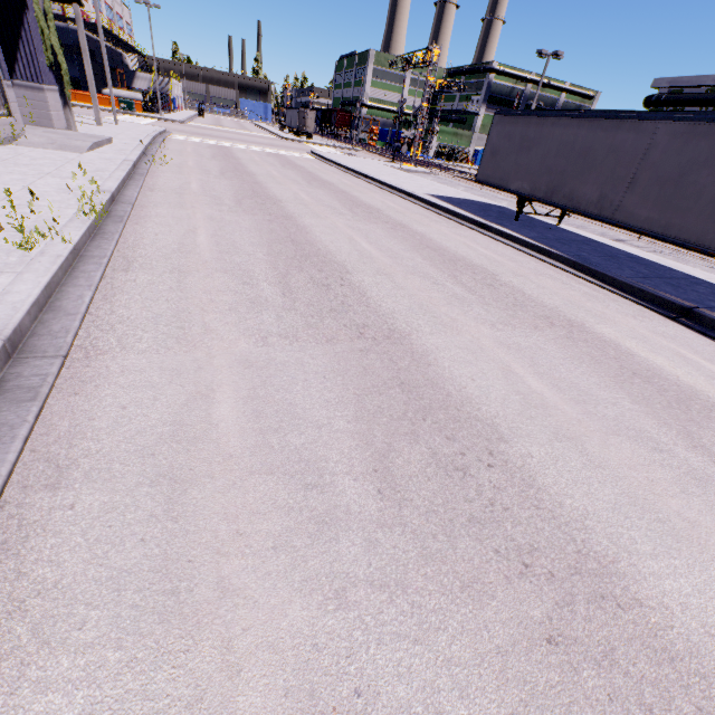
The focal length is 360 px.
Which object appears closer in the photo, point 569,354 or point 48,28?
point 569,354

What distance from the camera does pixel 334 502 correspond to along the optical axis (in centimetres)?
272

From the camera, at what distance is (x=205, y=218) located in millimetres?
8820

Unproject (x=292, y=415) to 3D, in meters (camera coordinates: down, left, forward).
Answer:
(0.55, 0.63, 3.45)

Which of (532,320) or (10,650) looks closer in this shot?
(10,650)

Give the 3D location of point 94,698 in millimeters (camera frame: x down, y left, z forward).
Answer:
(1584, 1221, 1659)

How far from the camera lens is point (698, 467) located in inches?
146

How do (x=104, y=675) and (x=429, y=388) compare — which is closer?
(x=104, y=675)

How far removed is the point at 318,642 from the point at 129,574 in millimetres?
1177

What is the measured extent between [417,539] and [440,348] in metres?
2.95

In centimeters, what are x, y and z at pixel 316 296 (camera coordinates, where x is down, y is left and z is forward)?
(-100, 67, 588)

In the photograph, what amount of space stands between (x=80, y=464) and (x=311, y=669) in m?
2.15

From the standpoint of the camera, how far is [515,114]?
14.1 metres

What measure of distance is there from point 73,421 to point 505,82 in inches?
3156

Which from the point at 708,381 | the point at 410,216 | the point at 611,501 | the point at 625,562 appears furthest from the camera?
the point at 410,216

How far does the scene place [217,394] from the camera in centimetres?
353

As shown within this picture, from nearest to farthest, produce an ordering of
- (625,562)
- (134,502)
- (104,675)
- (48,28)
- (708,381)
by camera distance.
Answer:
(104,675), (134,502), (625,562), (708,381), (48,28)

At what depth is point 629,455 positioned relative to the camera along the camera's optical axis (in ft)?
12.1

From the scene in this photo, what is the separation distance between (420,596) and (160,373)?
10.2ft

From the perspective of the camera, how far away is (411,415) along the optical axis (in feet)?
12.2

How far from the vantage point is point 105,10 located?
53.3 m

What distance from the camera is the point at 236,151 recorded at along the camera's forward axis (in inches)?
930

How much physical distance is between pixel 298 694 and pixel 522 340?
523 centimetres
